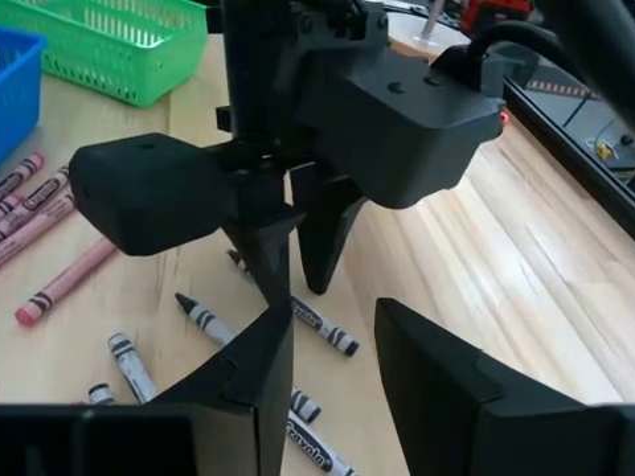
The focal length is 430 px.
Q1. Looking at this photo, what's the depth of the spot at (312, 69)? Answer in cm. Return JSON.
A1. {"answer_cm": 16}

Q2. From this vantage point, how far off is the spot at (168, 284)? Answer in cm. Return JSON.
A2. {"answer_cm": 23}

Q3. what depth is the spot at (105, 388) at
Answer in cm. Return JSON.
A3. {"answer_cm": 18}

Q4. Compute the norm of the vector from the spot at (361, 343) to the spot at (455, 102). Answer in cm. Return JSON.
A4. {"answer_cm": 13}

Q5. How far does the spot at (455, 102) lie from the point of view of this shot? Answer in cm. Return JSON.
A5. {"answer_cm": 15}

Q6. Estimate depth: the spot at (25, 33). Answer in cm. Return JSON.
A6. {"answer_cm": 26}

